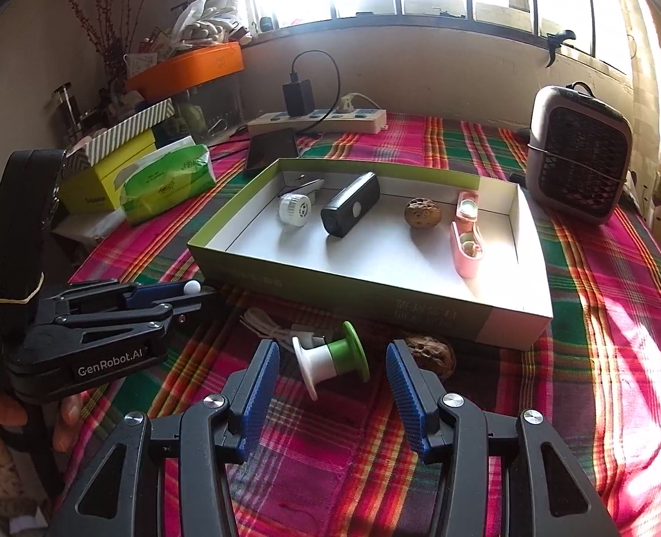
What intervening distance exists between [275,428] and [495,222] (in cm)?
23.3

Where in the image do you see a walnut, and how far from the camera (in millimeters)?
(422,213), 203 millimeters

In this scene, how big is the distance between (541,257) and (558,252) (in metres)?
0.088

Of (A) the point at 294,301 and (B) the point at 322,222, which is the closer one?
(A) the point at 294,301

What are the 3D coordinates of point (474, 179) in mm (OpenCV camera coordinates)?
(126, -78, 215)

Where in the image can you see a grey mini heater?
(579,152)

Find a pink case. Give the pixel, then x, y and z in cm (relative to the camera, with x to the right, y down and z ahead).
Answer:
(467, 244), at (9.9, -1.8, 18.7)

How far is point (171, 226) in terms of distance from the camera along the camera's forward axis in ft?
0.937

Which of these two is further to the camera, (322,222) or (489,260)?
(322,222)

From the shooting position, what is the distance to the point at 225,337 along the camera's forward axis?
172 mm

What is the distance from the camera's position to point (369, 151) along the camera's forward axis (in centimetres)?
34.0

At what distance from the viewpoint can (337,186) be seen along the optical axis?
0.905 feet

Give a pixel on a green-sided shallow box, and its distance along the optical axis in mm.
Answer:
(287, 280), 169 mm

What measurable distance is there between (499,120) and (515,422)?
22.83 inches

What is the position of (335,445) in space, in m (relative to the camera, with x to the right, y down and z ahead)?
(0.002, 0.086, 0.118)

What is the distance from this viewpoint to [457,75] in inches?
16.14

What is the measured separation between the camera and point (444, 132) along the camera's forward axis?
1.311ft

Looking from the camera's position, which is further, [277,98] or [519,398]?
[277,98]

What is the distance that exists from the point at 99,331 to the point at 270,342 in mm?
83

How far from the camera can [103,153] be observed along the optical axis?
29.6 centimetres

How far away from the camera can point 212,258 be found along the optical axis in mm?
185
